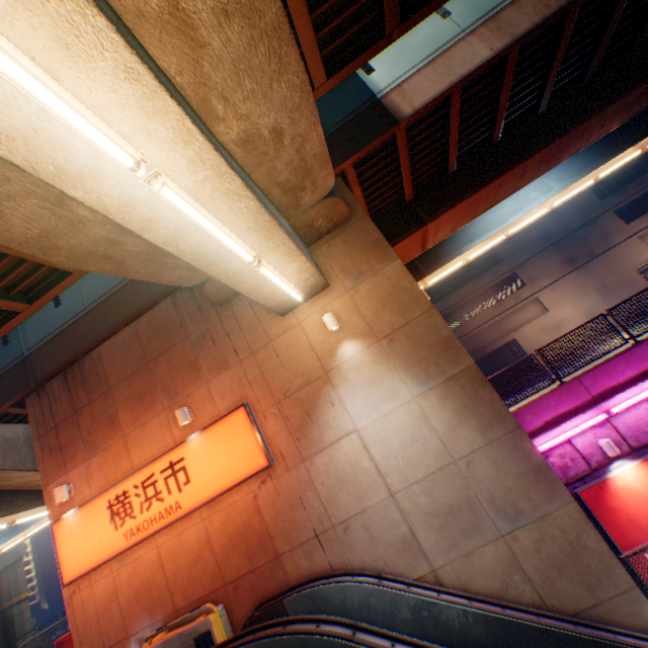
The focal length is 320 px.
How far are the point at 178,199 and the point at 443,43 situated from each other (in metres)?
9.54

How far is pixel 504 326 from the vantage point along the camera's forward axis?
30047mm

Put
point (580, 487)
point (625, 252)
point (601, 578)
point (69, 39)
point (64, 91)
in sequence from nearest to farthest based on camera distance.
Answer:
point (69, 39), point (64, 91), point (601, 578), point (580, 487), point (625, 252)

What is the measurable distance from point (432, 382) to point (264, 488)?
15.4 ft

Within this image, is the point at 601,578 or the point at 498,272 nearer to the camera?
the point at 601,578

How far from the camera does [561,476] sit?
9.60m

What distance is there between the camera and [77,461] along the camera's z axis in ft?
31.2

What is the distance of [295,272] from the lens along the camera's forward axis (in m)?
6.95

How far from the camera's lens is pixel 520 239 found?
1219 inches

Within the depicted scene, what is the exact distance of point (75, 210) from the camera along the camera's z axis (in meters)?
4.17

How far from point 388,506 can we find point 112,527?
285 inches

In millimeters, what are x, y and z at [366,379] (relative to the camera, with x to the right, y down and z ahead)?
(990, 1301, 7637)

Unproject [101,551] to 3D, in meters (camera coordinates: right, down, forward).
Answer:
(-5.79, 5.92, 8.45)

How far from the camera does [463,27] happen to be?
8.91 meters

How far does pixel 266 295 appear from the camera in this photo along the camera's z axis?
7164mm

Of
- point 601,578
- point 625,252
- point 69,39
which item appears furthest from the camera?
point 625,252

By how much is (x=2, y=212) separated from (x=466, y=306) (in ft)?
110

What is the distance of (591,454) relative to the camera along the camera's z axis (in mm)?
9516

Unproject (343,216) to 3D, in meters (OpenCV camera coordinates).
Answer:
(0.52, -2.81, 8.45)

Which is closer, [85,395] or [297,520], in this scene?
[297,520]

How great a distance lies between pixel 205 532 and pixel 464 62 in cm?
1391

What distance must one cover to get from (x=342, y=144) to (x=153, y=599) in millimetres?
12917

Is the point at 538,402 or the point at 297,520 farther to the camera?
the point at 538,402
